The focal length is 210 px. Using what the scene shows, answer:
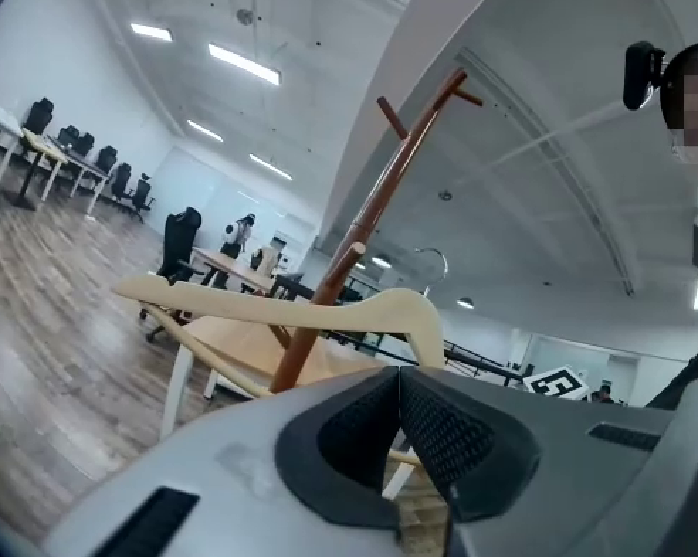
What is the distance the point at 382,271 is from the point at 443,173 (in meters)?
3.167

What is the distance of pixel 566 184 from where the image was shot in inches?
62.04

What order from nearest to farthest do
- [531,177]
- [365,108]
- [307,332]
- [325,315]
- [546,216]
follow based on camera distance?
[325,315] → [307,332] → [365,108] → [531,177] → [546,216]

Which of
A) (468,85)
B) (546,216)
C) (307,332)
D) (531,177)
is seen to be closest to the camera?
(307,332)

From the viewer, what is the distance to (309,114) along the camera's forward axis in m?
3.326

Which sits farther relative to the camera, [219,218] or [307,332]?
[219,218]

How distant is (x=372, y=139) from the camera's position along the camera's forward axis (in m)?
1.391

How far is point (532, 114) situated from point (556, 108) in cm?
24.3

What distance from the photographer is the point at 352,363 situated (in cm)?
128.3

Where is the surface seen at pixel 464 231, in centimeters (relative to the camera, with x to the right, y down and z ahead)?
(227.6, -92.8, 377.6)

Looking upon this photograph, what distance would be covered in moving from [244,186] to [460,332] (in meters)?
7.105

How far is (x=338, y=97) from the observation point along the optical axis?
8.716 ft

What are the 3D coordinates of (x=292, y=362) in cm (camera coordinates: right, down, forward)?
(-8.1, 11.7, 29.7)

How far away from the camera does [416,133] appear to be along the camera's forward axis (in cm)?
31.7

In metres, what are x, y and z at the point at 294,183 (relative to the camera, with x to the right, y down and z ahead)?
(-1.562, -2.567, 5.603)

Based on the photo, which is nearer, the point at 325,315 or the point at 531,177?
the point at 325,315

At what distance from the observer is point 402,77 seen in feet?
2.563

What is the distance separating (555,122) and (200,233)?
699.0 cm

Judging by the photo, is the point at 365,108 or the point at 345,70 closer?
the point at 365,108

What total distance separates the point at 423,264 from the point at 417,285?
597 mm

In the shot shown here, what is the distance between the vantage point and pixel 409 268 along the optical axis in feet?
18.063

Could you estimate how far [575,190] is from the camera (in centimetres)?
154.6

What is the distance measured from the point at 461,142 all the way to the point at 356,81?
165.2cm
